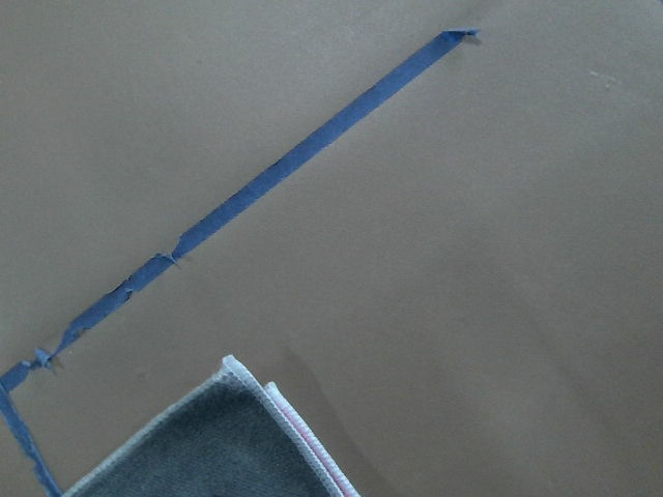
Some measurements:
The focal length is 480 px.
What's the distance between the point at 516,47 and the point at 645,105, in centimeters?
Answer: 6.4 cm.
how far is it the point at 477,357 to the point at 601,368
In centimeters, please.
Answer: 5.5 cm.
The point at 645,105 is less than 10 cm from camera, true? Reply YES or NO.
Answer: NO.
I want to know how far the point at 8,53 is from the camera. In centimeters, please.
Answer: 28.1 cm.
